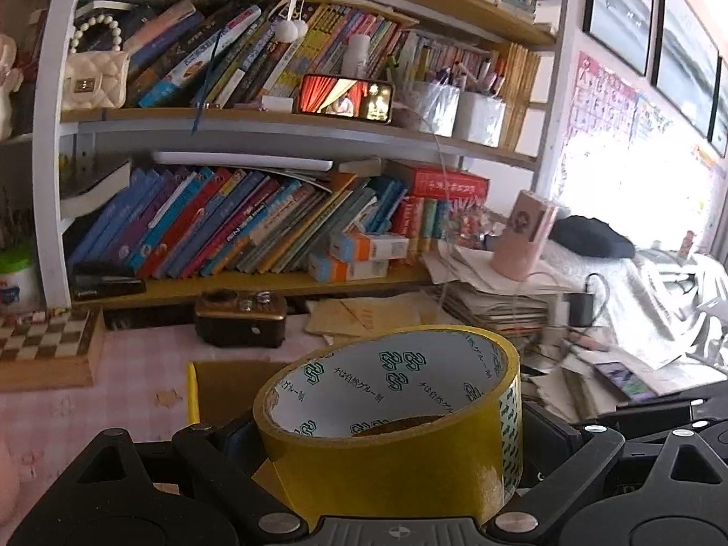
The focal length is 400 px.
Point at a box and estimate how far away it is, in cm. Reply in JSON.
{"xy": [350, 247], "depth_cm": 71.8}
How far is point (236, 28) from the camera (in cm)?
46.6
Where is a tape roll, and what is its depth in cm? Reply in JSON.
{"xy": [458, 464], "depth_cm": 9.1}
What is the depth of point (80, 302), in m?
0.484
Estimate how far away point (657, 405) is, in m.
0.186
